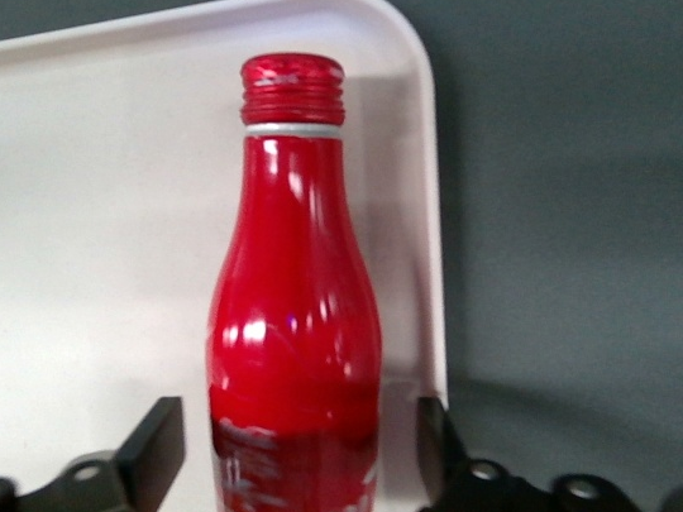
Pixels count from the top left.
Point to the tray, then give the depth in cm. x=66, y=221, 18.9 cm
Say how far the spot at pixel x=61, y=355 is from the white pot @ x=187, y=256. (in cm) not found
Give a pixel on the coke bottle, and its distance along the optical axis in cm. x=292, y=360, 12.9 cm
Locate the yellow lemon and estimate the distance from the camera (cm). not in this picture
